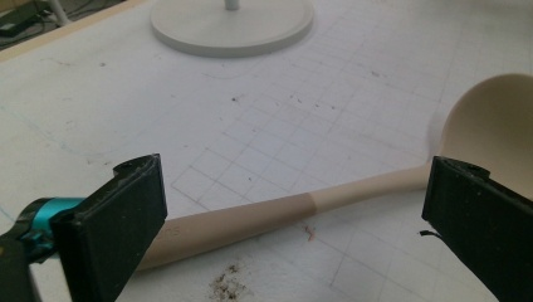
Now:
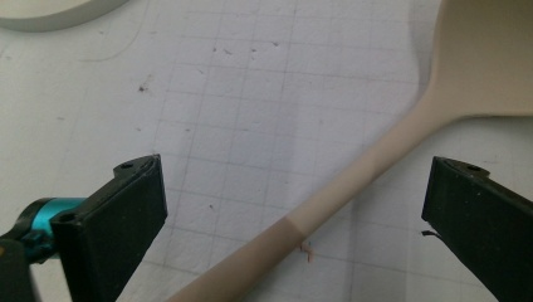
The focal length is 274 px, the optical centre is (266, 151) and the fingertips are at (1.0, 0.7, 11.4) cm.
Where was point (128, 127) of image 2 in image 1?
[214, 115]
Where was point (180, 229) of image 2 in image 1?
[220, 184]
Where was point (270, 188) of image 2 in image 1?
[298, 183]
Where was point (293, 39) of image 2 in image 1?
[346, 109]
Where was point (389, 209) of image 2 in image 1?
[384, 229]
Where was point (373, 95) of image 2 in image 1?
[392, 156]
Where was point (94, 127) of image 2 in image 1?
[192, 108]
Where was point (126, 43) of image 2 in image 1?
[235, 75]
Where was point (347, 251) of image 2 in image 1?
[343, 245]
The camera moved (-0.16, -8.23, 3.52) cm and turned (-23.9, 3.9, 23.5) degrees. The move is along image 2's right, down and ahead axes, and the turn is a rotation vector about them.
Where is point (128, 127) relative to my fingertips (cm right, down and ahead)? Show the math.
In image 1: (214, 115)
Lens distortion: small
Without the rotation = (214, 115) rotated by (23.9, -3.9, -23.5) degrees = (149, 20)
Shift in y = 20 - 127 = -107 px
Pixels from centre = 20 - 151 = -131 px
Depth = (focal length · move down - pixels from centre · move ahead) / shift = (274 · (-8.23) - (-131) · 3.52) / (-107) = (-2255.02 - (-461.12)) / (-107) = -1793.9 / (-107) = 16.8 cm
Right of the camera = (x - centre x) · depth / focal length = (128 - 266) · 16.8 / 274 = -8.5 cm
Down from the camera = (y - centre y) · depth / focal length = (127 - 151) · 16.8 / 274 = -1.5 cm
Offset = (right, down, depth) - fingertips = (-8.5, -1.5, 16.8) - (1.0, 0.7, 11.4) = (-9.5, -2.2, 5.4) cm
Is that point where the fingertips would close? no
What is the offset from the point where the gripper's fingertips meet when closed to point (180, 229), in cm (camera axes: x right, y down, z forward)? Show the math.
In image 1: (220, 184)
Lens distortion: small
Without the rotation = (220, 184) rotated by (23.9, -3.9, -23.5) degrees = (193, 91)
Shift in y = 91 - 229 = -138 px
Pixels from centre = 91 - 151 = -60 px
Depth = (focal length · move down - pixels from centre · move ahead) / shift = (274 · (-8.23) - (-60) · 3.52) / (-138) = (-2255.02 - (-211.2)) / (-138) = -2043.82 / (-138) = 14.8 cm
Right of the camera = (x - centre x) · depth / focal length = (180 - 266) · 14.8 / 274 = -4.6 cm
Down from the camera = (y - centre y) · depth / focal length = (229 - 151) · 14.8 / 274 = 4.2 cm
Offset = (right, down, depth) - fingertips = (-4.6, 4.2, 14.8) - (1.0, 0.7, 11.4) = (-5.6, 3.5, 3.4) cm
Is that point where the fingertips would close? no
